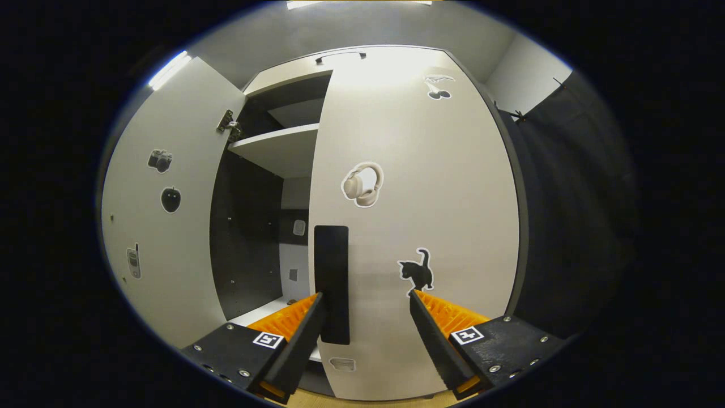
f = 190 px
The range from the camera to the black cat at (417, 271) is 6.2 in.
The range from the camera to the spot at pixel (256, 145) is 12.6 in.
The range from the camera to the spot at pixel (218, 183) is 11.3 in.
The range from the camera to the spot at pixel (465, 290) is 5.8 in.
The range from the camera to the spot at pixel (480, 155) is 6.8 in.
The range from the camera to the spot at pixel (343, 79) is 8.7 in.
